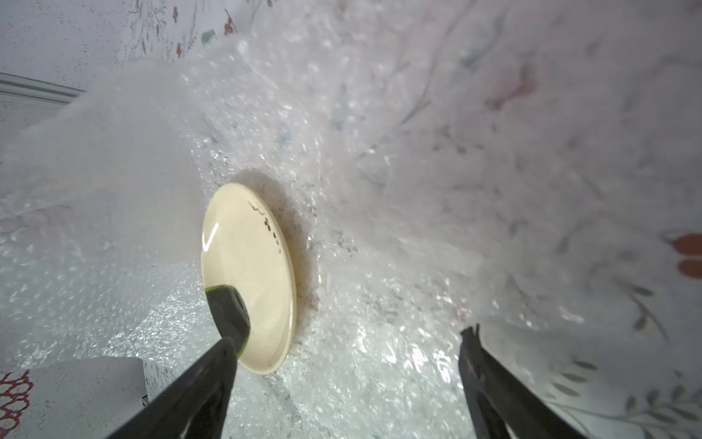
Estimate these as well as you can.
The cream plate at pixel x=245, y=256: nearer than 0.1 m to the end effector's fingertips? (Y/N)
N

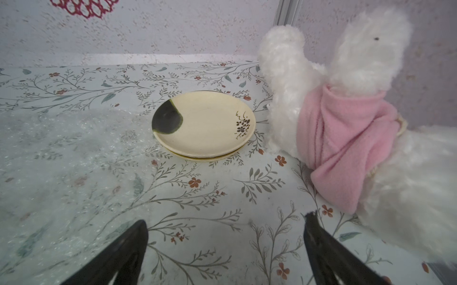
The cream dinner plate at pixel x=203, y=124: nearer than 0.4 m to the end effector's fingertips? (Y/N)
Y

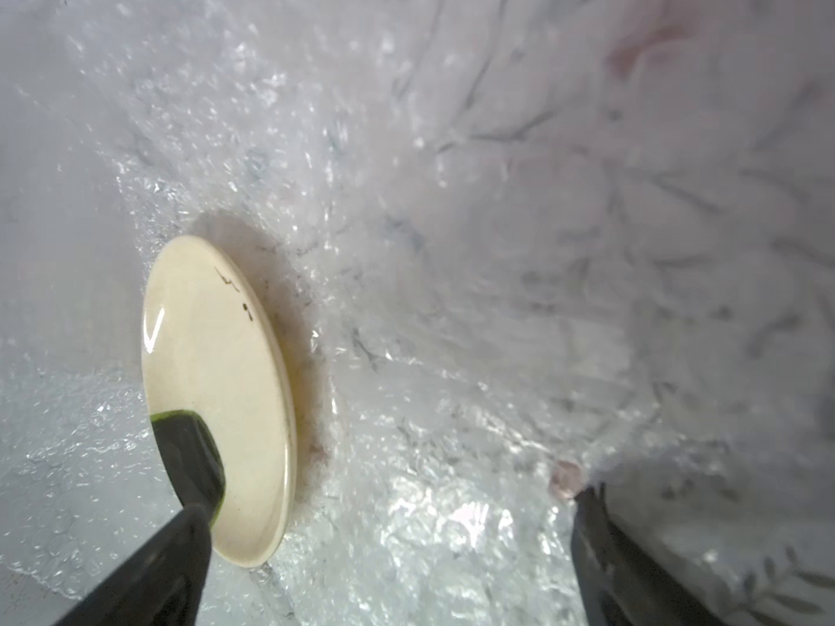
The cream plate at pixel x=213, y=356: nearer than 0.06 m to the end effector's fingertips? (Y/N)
N

